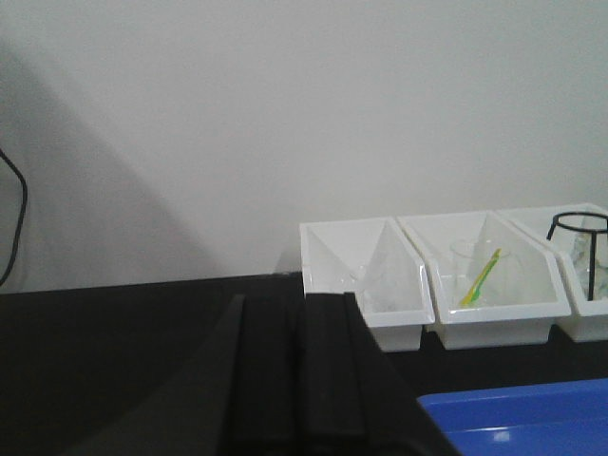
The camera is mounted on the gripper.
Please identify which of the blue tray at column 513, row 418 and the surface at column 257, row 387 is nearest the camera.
the surface at column 257, row 387
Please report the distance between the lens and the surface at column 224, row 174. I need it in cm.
79.9 centimeters
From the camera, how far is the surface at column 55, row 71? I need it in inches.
29.6 inches
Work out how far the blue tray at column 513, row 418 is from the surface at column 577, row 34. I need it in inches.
23.4 inches
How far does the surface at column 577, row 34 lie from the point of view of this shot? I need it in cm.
72.7 centimeters
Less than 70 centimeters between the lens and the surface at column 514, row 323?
yes
